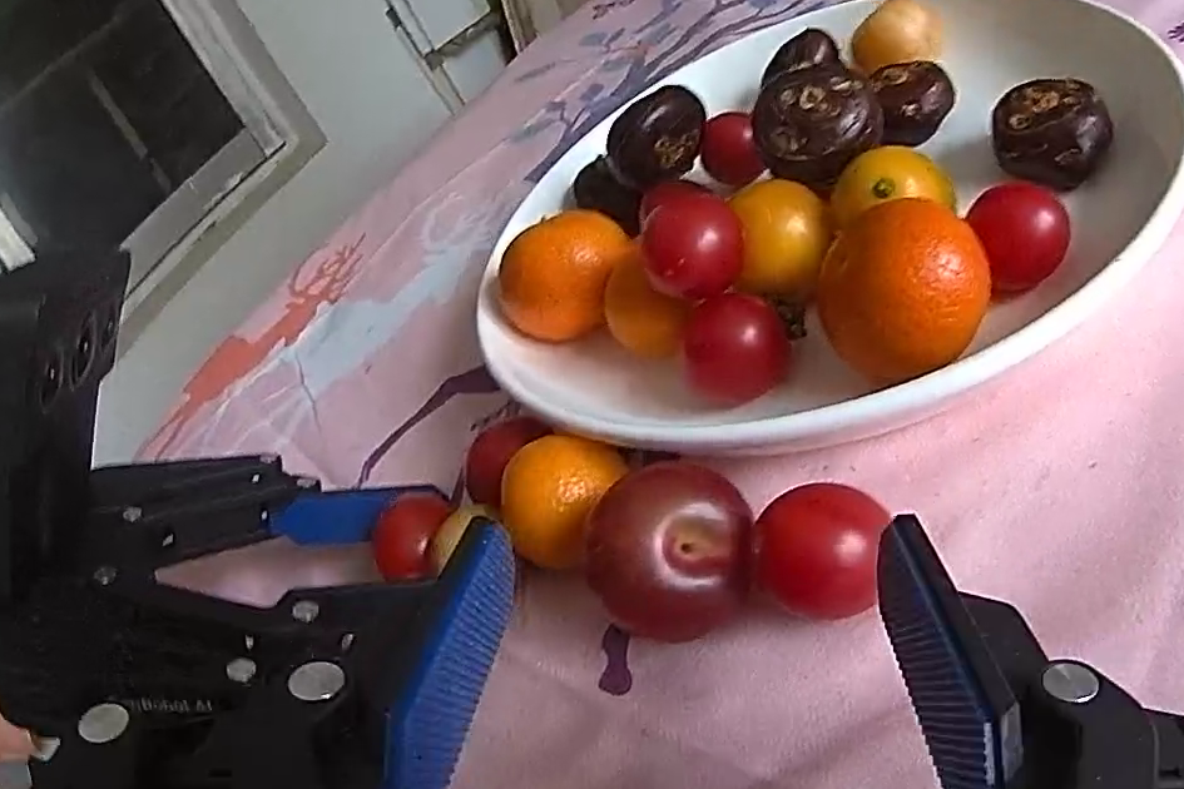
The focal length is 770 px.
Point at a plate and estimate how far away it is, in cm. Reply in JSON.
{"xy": [1002, 34], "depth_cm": 28.5}
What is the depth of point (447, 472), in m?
0.266
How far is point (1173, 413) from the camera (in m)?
0.156
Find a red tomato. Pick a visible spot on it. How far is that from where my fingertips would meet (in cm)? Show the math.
Where the fingertips would meet: at (705, 550), depth ≈ 12.9 cm
Red tomato: at (815, 547), depth ≈ 14.8 cm
Forward = object depth - fingertip depth = 14.8 - 12.9 = 1.9 cm
Right of the fingertips ≈ 2.2 cm
Down from the fingertips ≈ 0.5 cm
Straight-line distance = √(forward² + right² + down²) = √(1.9² + 2.2² + 0.5²) = 2.9 cm
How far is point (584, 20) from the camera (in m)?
0.714
